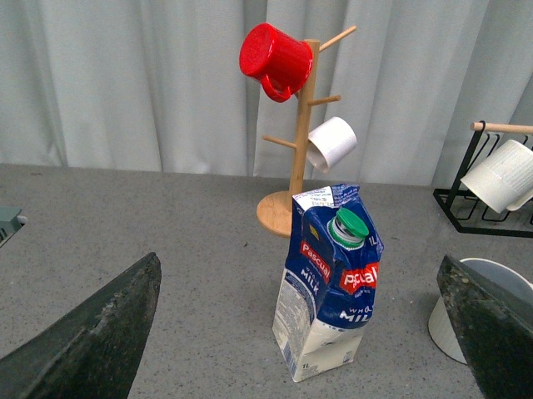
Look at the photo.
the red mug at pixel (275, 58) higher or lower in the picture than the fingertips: higher
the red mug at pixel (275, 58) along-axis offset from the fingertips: 34 centimetres
